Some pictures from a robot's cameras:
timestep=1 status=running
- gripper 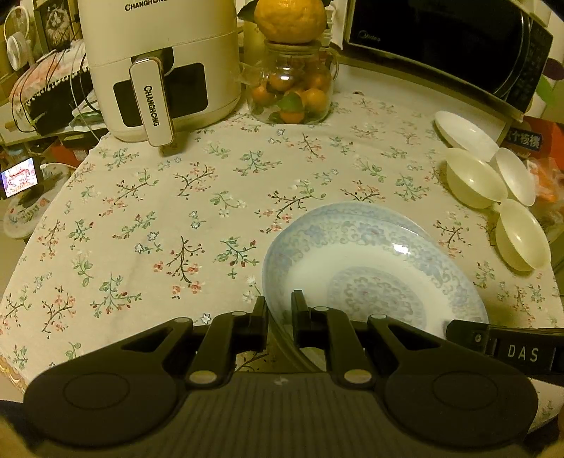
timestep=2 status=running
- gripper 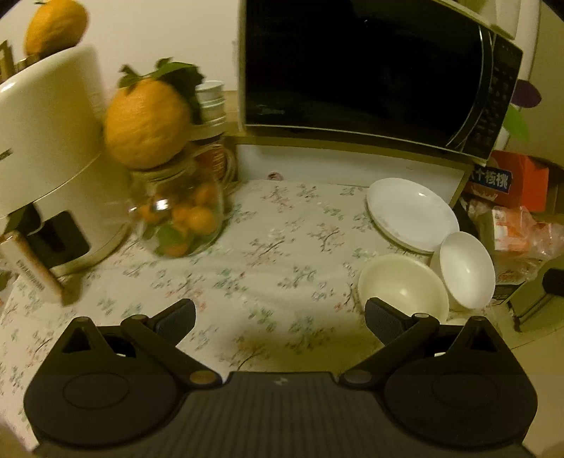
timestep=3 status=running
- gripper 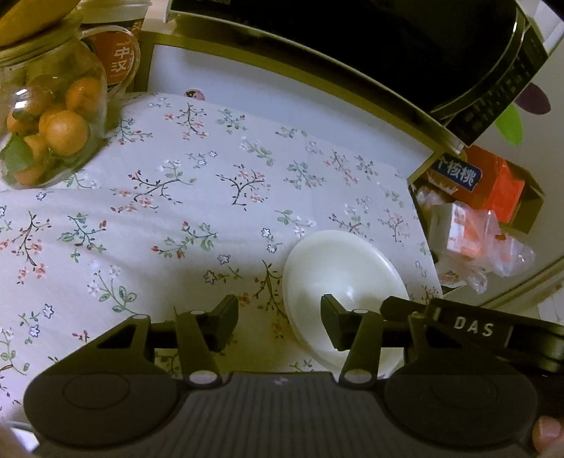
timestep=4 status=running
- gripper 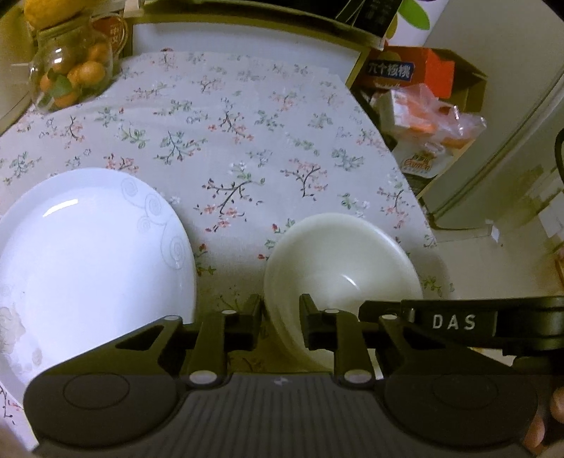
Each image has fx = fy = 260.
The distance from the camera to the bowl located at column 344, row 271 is 0.202 m.
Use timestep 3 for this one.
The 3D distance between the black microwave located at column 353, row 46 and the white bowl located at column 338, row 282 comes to 0.230 m.
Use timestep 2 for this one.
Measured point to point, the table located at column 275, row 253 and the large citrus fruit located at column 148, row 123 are 0.217 m apart.
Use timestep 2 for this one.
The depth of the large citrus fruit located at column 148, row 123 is 0.199 m.
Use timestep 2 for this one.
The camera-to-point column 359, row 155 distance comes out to 0.423 m.
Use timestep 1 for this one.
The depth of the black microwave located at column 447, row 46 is 0.295 m.
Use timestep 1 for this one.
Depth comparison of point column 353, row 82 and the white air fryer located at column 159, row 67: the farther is point column 353, row 82.
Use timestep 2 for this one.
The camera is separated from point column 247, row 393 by 0.052 m.
